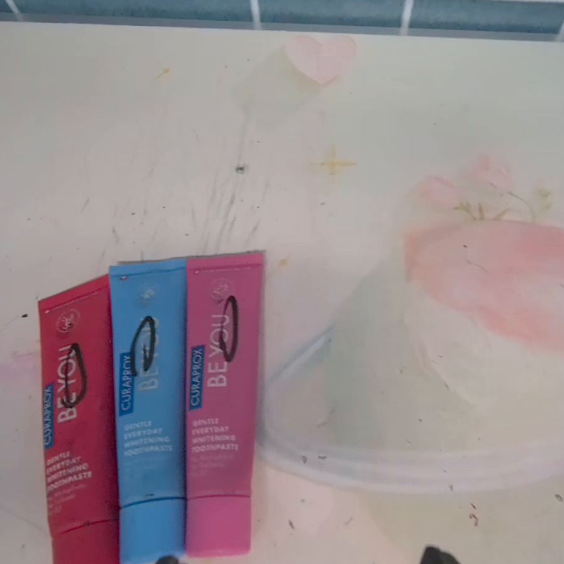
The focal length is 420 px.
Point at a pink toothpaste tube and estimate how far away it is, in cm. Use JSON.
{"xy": [222, 278], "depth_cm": 23.8}
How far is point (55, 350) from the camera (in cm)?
22.6
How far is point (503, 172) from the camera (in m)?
0.269
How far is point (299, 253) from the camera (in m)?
0.252
